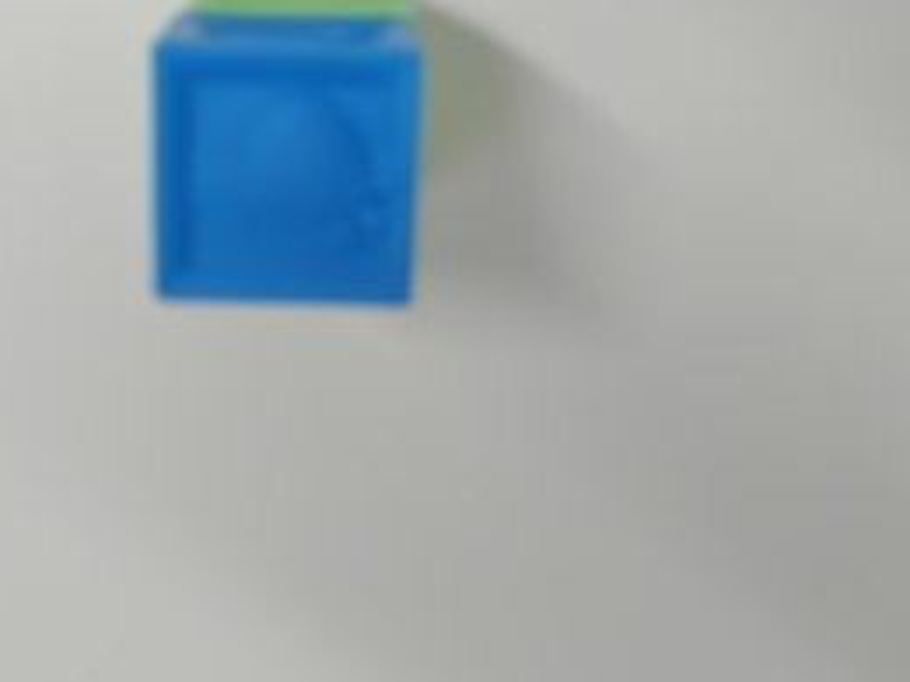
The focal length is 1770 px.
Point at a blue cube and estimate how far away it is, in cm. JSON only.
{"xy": [281, 113], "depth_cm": 35.8}
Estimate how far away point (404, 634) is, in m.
0.501
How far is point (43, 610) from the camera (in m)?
0.499
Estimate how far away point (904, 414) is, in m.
0.482
